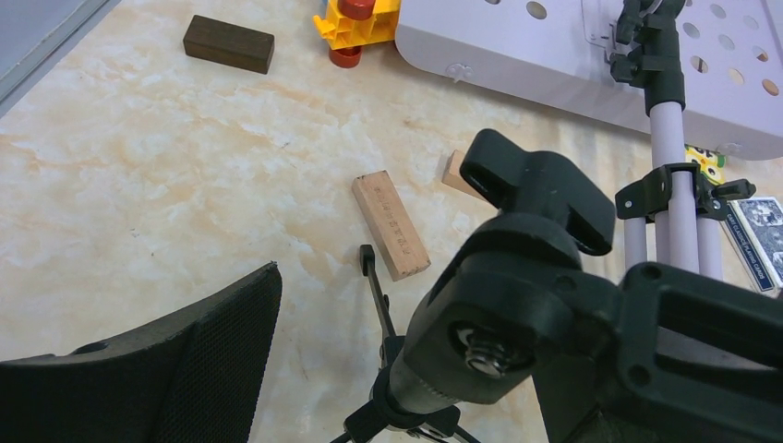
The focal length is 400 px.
### how much to nudge the hand left or right for the small black mic tripod at <517, 305>
The off-center distance of the small black mic tripod at <517, 305> from the gripper centerline is 2.2 centimeters to the right.

### if the hand moves 44 centimeters straight ahead, does it still fall short of the dark block at <228, 43>
no

### State the distance between the gripper fingertips and the colourful toy at <355, 22>.
The distance separating the colourful toy at <355, 22> from the fingertips is 23.3 centimeters.

### How far must the arm move sideways so the gripper is aligned with the dark block at <228, 43>?
Lining my fingers up with the dark block at <228, 43> takes a sideways move of 12.6 centimeters to the left.

### to reach the card deck at <762, 240> do the jaws go right?
yes

### After going 6 centimeters forward, am I still short of the card deck at <762, 240>?
yes

